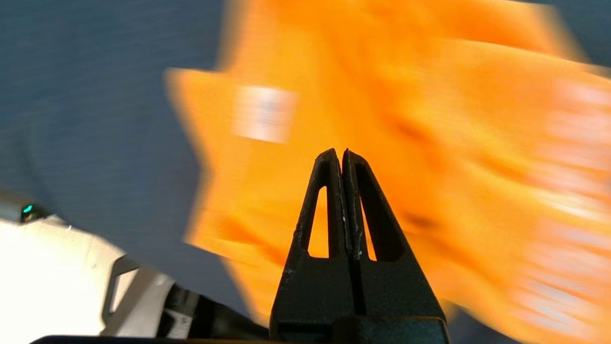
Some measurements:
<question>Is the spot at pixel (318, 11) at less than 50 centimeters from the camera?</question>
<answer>yes</answer>
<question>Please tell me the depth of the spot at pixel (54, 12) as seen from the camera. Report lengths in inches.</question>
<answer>about 8.8 inches</answer>
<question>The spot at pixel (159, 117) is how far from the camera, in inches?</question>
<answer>about 8.7 inches</answer>
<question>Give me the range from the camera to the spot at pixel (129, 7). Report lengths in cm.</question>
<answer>about 21.3 centimeters</answer>
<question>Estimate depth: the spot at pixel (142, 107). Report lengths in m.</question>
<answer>about 0.220 meters</answer>
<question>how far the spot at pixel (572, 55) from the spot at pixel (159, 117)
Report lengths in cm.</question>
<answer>about 25.3 centimeters</answer>
